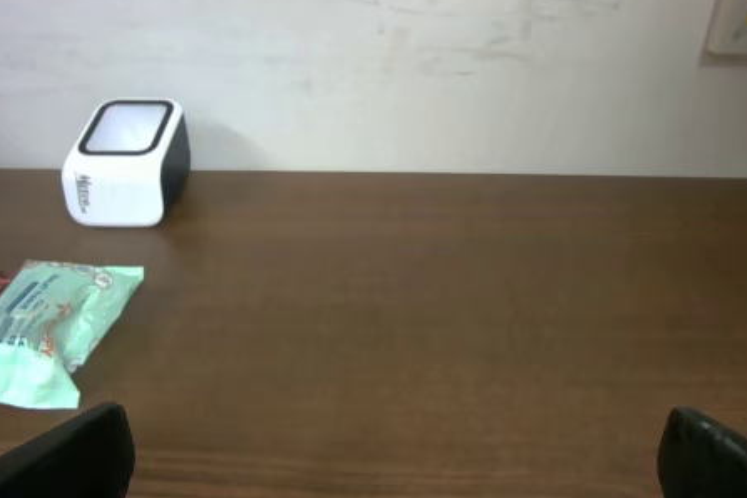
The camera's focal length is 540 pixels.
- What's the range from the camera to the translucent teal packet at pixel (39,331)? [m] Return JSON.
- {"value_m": 0.315}
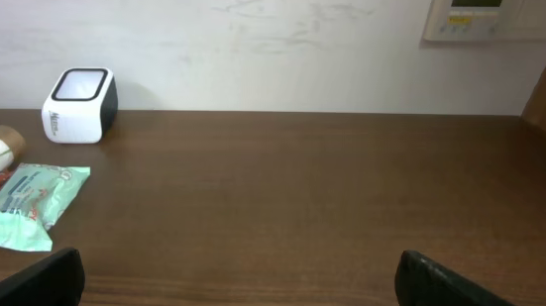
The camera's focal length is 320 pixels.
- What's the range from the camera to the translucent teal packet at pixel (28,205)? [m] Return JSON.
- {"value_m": 0.315}
